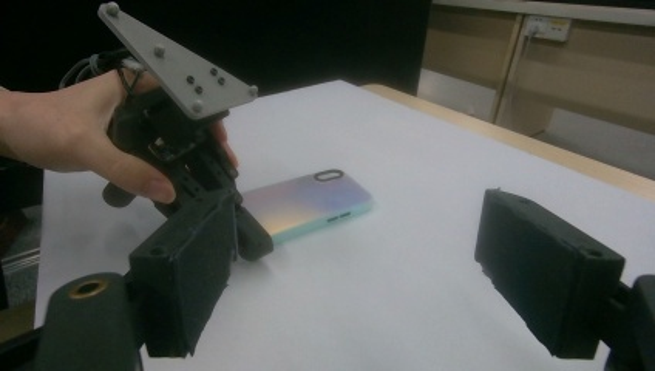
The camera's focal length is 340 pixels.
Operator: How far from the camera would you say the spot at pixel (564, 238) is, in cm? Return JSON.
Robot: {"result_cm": 7.1}
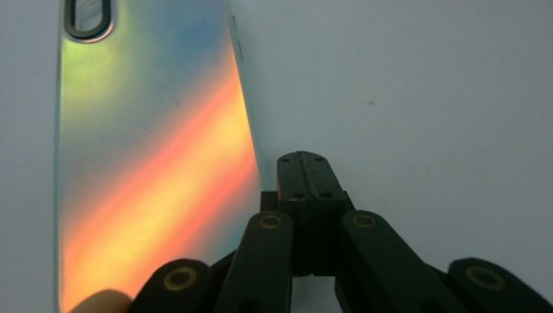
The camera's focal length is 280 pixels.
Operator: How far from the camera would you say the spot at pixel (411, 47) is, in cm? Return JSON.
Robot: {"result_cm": 14.0}
